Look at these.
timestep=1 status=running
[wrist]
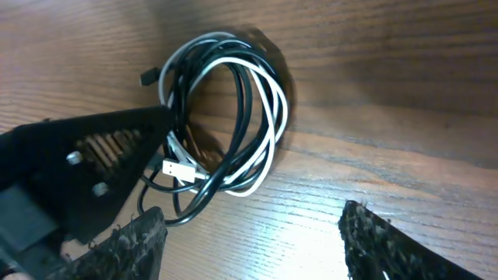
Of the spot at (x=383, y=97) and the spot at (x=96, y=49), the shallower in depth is the spot at (x=383, y=97).
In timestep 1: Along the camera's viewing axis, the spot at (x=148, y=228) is 87 millimeters out.
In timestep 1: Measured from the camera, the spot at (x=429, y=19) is 137 millimeters away.
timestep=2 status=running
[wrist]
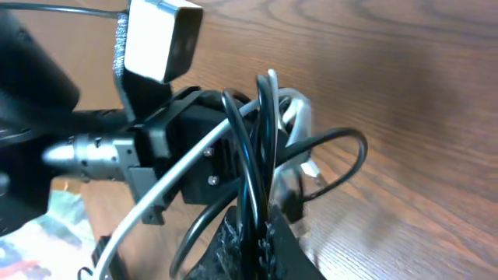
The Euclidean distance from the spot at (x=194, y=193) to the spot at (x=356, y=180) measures 202 millimeters.
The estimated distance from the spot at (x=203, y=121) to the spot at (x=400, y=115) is 235 millimeters.
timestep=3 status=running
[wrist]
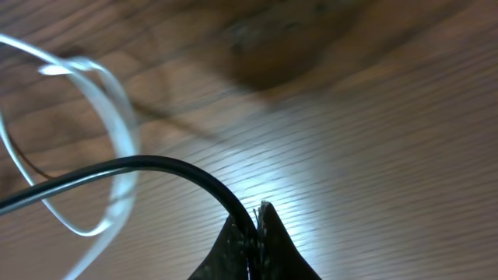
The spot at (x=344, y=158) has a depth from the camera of 146 millimeters.
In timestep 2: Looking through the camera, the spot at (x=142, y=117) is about 152 millimeters away.
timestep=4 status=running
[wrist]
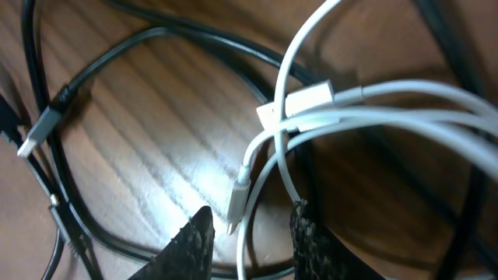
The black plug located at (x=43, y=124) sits 130 millimeters from the camera.
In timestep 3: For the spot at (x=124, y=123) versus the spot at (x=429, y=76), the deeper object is the spot at (x=124, y=123).
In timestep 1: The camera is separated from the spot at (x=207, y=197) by 178 millimeters.
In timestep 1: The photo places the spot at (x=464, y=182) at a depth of 132 millimeters.
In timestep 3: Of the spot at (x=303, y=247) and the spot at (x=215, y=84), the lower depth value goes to the spot at (x=215, y=84).
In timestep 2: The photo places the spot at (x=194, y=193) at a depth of 163 millimeters.
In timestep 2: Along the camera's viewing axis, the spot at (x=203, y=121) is 145 millimeters out.
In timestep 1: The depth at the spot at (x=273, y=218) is 187 millimeters.
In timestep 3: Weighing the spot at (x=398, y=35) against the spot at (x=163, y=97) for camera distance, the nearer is the spot at (x=398, y=35).
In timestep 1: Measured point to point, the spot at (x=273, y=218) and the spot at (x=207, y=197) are 52 millimeters apart.
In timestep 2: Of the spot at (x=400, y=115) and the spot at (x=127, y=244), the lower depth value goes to the spot at (x=400, y=115).
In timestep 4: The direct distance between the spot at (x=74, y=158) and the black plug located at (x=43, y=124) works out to 23 millimeters.
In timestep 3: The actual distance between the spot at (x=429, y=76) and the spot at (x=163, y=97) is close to 143 millimeters.
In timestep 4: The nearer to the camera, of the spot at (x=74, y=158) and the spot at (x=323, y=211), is the spot at (x=323, y=211).
